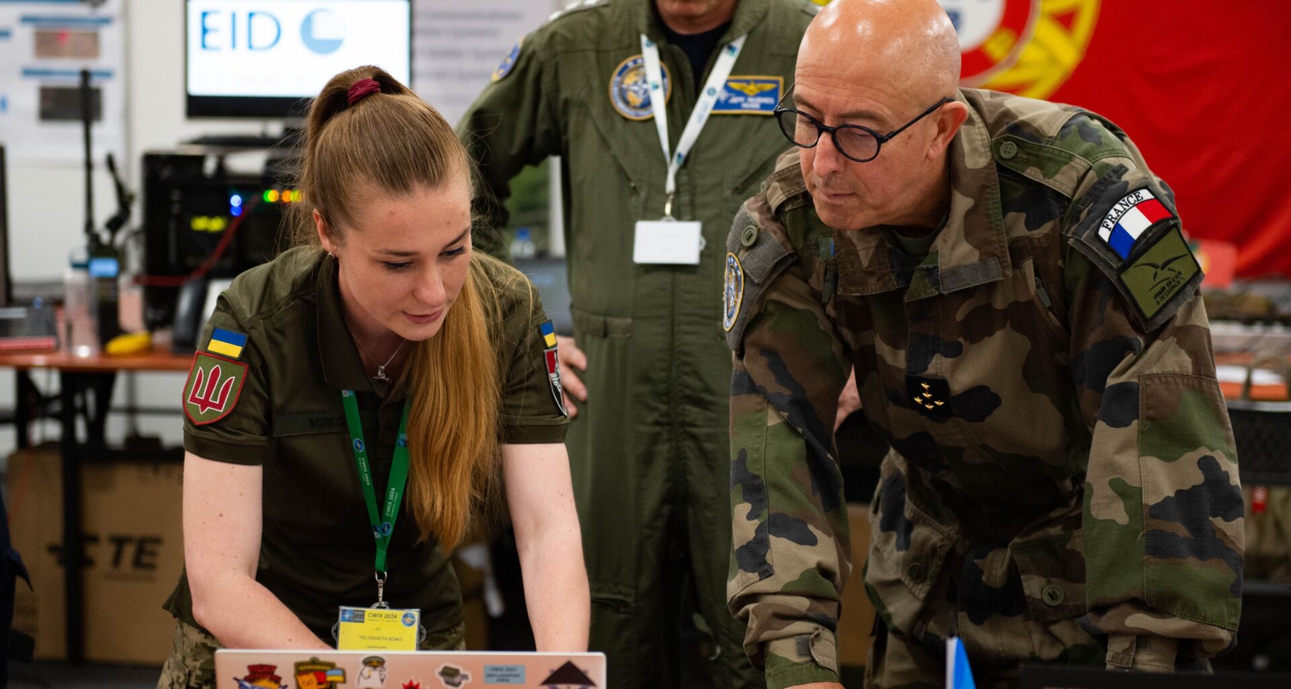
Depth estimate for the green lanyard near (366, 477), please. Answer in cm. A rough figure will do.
206 cm
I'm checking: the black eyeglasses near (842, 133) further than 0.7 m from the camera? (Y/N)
Y
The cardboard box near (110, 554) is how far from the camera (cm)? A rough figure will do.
352 cm
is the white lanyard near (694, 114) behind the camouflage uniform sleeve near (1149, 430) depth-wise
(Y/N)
Y
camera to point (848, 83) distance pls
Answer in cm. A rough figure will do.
182 cm
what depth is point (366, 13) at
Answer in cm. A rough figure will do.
384 cm
